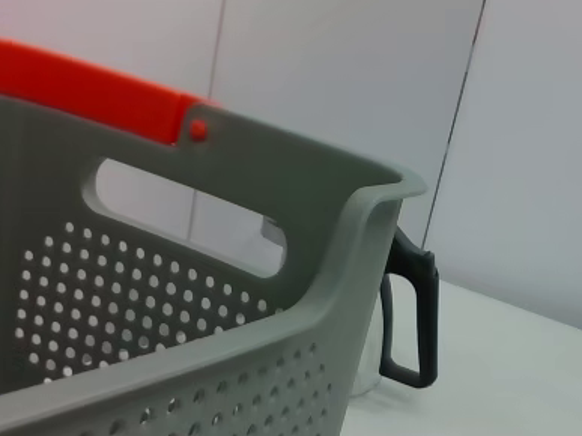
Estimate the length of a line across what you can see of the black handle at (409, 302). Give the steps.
True size ≈ 10.0 cm
Edge pixels: (409, 241), (409, 385)
Apparent size = 385 - 241 = 144 px
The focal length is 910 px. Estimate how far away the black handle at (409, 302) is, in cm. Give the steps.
Distance = focal length × true size / apparent size = 910 × 10.0 / 144 = 63.2 cm
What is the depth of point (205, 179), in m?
0.402
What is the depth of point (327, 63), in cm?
72.1
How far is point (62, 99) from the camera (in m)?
0.423
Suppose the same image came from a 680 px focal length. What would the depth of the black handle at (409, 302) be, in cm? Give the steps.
Distance = focal length × true size / apparent size = 680 × 10.0 / 144 = 47.2 cm
